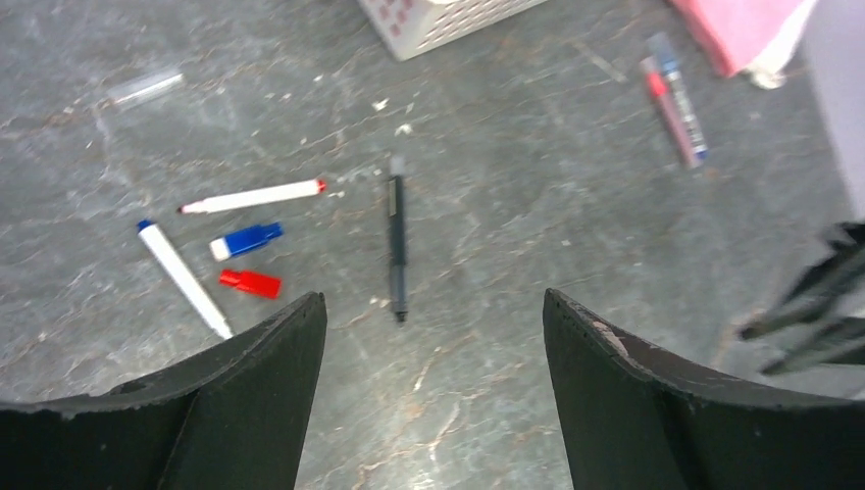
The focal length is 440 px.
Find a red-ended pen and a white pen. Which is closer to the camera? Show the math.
Red-ended pen: pixel (659, 91), depth ≈ 43.6 cm
White pen: pixel (301, 189), depth ≈ 28.0 cm
Depths: 28.0 < 43.6
Closer: white pen
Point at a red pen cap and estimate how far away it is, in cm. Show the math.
Pixel: (247, 281)
Edge pixels: (220, 274), (278, 289)
Size in pixels = √((278 − 220)² + (289 − 274)²) = 60 px
Physical size ≈ 3.3 cm
Depth = focal length × physical size / size in pixels = 440 × 3.3 / 60 = 24.2 cm
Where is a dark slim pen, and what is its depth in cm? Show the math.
Pixel: (398, 162)
Edge pixels: (396, 156), (400, 320)
Size in pixels = √((400 − 396)² + (320 − 156)²) = 164 px
Physical size ≈ 11.5 cm
Depth = focal length × physical size / size in pixels = 440 × 11.5 / 164 = 30.9 cm
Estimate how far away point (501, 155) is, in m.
0.355
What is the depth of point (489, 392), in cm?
31.4
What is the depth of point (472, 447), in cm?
30.3
